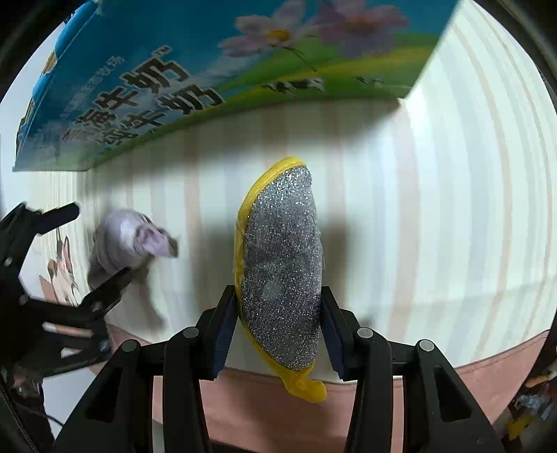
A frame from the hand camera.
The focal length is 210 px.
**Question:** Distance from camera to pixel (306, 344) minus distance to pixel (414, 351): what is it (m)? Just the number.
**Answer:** 0.038

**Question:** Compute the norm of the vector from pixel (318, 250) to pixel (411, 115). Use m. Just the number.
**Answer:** 0.108

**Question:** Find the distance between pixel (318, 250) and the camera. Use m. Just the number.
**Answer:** 0.100

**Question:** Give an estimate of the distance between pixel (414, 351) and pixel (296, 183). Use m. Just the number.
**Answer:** 0.088

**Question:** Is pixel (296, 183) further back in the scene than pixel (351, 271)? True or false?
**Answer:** False.

